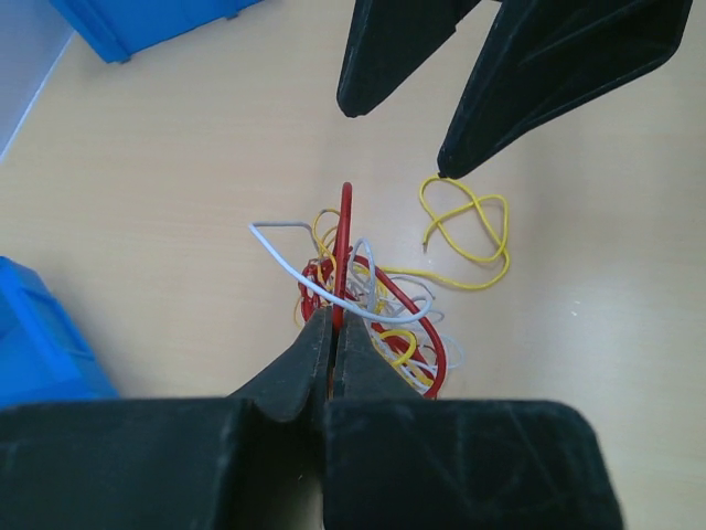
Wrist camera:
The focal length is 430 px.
The spot at (569, 340) is it farther from camera than the spot at (334, 201)?
nope
Looking at this photo, what's the depth of the spot at (75, 215)?
around 0.418 m
How far from the camera would you say the spot at (363, 125) is?
around 0.399 m
Based on this photo, what's the distance between the spot at (341, 327) and the spot at (363, 125)?
around 0.313 m
Is the spot at (341, 327) at less than 0.053 m from the camera?
nope
